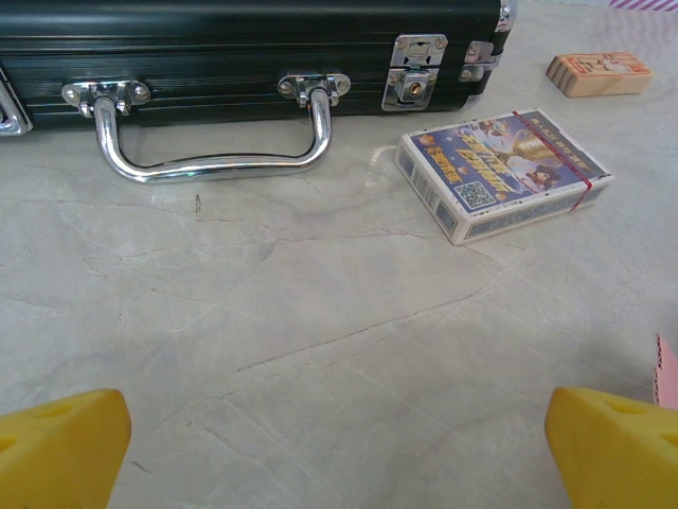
Compute the lateral displacement of the card deck @ [503, 172] from the center of the fingertips. Measure in mm. Roughly is fine. 79 mm to the right
find the forward offset of the card deck @ [503, 172] from the fingertips along the gripper's axis
Measure in mm. Roughly is fine. 122 mm
In the direction the gripper is pointing, how far off is the small tan block @ [599, 72] in mm? Roughly is fine. 224 mm
What move in the plane perpendicular to the gripper's axis makes the tool tip face the small tan block @ [599, 72] head-on in mm? Roughly is fine. 173 mm to the right, 62 mm up
